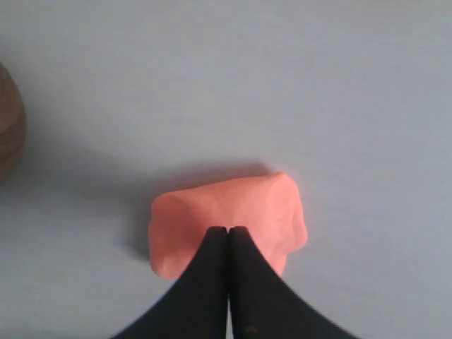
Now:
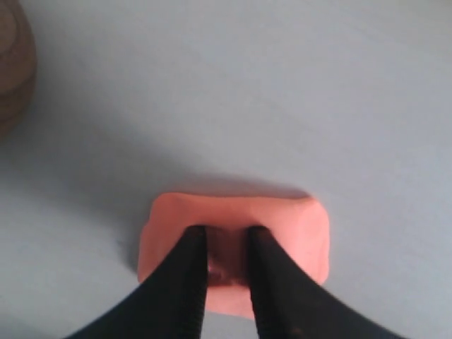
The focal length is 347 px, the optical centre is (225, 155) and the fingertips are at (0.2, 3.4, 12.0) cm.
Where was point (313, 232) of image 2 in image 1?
[283, 202]
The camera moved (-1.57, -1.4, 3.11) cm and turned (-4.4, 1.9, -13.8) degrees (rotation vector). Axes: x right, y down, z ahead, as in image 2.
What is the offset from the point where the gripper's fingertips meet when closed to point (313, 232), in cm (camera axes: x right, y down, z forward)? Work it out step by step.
Match in image 1: (283, 202)
Lens distortion: small
Without the rotation = (283, 202) rotated by (4.4, -1.9, 13.8) degrees = (261, 186)
Parallax in x = 261 - 313 = -52 px
Pixels from centre = 261 - 225 = 36 px
Depth = (focal length * move right - pixels from centre * move ahead) / parallax = (347 * (-1.57) - 36 * 3.11) / (-52) = (-544.79 - 111.96) / (-52) = -656.75 / (-52) = 12.6 cm
Right of the camera = (x - centre x) * depth / focal length = (313 - 225) * 12.6 / 347 = 3.2 cm
Down from the camera = (y - centre y) * depth / focal length = (232 - 155) * 12.6 / 347 = 2.8 cm
From the fingertips = (right, down, depth) - fingertips = (3.2, 2.8, 12.6) - (0.2, 3.4, 12.0) = (3.0, -0.6, 0.6) cm
Between the fingers? maybe
